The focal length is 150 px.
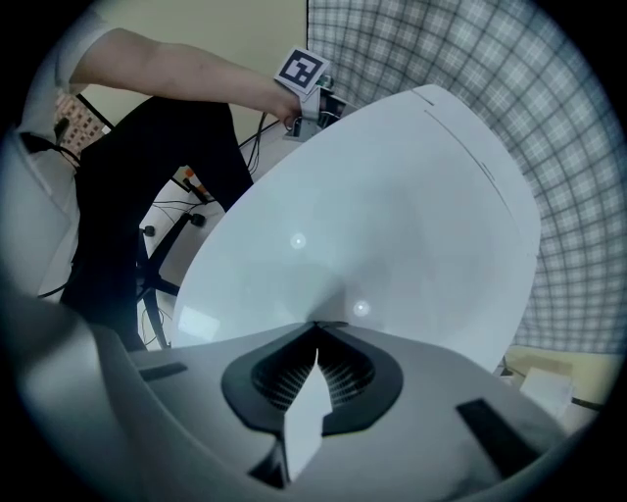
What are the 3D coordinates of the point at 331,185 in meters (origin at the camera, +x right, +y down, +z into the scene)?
(0.017, -0.059, 0.132)

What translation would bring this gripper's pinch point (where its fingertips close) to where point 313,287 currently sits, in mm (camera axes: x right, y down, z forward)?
(6, -19, 18)

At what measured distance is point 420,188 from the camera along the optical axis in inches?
5.16

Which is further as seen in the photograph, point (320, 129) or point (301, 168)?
point (320, 129)

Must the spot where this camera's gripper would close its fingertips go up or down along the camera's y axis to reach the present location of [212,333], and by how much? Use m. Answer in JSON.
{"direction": "down", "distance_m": 0.033}

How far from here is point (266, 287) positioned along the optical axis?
0.407 feet

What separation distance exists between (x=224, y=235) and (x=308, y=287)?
91mm

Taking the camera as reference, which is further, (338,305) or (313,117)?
(313,117)

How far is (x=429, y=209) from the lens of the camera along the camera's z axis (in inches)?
5.07

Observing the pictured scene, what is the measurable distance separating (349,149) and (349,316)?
16.6 cm

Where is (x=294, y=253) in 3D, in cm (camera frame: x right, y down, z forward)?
(-1.7, 0.4, 12.7)

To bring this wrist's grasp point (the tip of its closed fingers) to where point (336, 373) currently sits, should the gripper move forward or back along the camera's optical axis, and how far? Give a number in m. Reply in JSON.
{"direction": "back", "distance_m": 0.025}

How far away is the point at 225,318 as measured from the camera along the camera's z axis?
121 millimetres

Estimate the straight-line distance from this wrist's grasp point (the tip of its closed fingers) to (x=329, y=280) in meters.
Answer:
0.038

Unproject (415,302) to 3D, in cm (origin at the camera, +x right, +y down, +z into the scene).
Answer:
(9.9, 5.2, 12.2)

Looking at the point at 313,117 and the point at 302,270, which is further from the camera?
the point at 313,117

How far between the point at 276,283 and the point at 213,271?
0.063 metres

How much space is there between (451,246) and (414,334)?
100 mm

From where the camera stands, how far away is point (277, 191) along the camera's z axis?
0.132 m

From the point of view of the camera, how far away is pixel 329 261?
0.416 ft

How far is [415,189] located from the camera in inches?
5.16

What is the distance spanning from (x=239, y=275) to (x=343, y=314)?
3.91 inches

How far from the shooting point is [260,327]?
0.397 ft

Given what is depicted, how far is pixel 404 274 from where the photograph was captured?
0.409 ft
